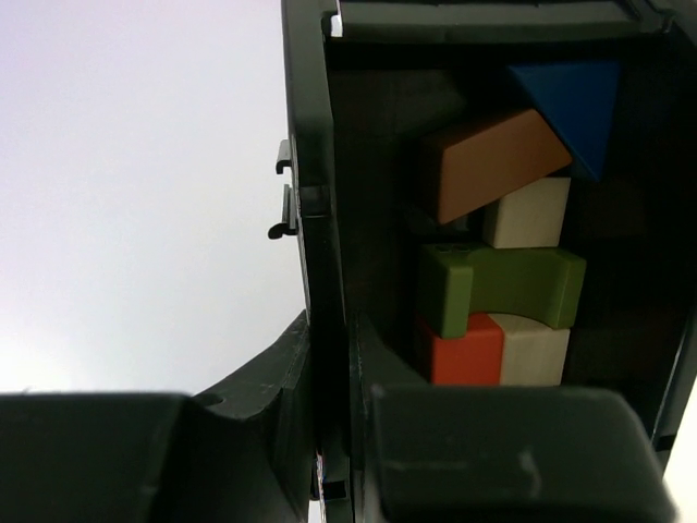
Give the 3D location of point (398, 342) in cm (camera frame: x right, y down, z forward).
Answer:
(2.2, 4.1, 22.4)

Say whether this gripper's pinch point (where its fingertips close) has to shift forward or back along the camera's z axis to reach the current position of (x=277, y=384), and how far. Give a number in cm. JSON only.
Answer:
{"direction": "back", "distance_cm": 6.8}

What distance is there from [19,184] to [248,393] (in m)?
0.437

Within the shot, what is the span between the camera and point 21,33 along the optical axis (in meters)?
0.364

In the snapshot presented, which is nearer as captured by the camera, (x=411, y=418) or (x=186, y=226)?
(x=411, y=418)

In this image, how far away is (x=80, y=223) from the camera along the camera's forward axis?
395 millimetres

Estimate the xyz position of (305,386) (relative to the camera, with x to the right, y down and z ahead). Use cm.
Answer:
(-1.2, 3.0, 10.5)

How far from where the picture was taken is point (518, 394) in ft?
0.110

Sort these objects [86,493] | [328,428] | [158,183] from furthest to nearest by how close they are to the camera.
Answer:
[158,183], [328,428], [86,493]

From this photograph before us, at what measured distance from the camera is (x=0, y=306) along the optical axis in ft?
1.311

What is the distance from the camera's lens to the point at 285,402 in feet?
0.258

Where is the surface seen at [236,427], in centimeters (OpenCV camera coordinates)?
(-1.3, 1.9, 4.8)

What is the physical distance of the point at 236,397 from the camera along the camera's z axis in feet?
0.235

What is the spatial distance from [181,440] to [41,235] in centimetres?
45.1

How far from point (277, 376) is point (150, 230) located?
0.365 m

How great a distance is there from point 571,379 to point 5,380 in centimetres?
49.4

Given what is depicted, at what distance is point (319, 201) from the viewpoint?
11.1cm

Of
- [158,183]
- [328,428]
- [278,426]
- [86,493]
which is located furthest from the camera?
[158,183]

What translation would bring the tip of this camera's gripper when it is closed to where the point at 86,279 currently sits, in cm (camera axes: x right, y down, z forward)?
(-25.0, -1.0, 25.5)

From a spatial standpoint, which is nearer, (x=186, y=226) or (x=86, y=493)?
(x=86, y=493)

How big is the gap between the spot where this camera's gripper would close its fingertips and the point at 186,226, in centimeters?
29.9

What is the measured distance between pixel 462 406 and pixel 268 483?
46 mm

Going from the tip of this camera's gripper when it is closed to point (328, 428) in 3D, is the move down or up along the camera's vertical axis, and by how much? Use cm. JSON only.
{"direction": "down", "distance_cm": 2.5}

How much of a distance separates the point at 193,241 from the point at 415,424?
0.404m

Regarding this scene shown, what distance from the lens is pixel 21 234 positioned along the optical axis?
0.392m

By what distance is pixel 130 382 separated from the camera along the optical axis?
42.2cm

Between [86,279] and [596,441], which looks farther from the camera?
[86,279]
